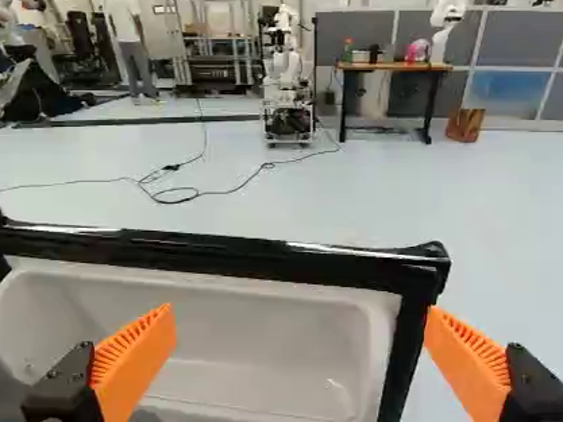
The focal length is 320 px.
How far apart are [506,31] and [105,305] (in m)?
4.149

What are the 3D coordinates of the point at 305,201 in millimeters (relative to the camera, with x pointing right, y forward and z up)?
(172, 2214, 57)

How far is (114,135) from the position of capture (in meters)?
3.852

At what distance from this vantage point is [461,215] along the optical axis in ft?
6.482

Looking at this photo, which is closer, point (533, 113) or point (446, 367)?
point (446, 367)

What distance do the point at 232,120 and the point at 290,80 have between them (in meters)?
1.491

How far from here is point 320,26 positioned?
3266 mm

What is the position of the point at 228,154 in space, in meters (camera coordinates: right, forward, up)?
(-0.483, 3.124, 0.518)

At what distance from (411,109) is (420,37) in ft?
2.280

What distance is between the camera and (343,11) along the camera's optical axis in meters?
3.190

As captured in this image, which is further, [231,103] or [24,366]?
[231,103]

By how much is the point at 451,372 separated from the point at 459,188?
2.518 metres

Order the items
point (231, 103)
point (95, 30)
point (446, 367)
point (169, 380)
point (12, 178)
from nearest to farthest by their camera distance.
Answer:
point (446, 367), point (169, 380), point (12, 178), point (231, 103), point (95, 30)

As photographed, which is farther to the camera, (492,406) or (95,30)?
(95,30)

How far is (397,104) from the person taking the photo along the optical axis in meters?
3.564

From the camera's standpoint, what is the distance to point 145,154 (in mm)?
3188

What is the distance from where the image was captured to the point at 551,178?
240.8 centimetres

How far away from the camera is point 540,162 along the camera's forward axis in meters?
2.711

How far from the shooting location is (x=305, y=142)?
3282 millimetres

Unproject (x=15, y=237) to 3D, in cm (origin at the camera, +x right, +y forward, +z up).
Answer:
(-26.6, 33.6, -2.8)

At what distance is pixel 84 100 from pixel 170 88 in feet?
5.158

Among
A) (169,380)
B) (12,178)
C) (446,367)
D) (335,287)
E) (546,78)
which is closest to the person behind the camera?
(446,367)

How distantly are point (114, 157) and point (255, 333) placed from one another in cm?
328.8
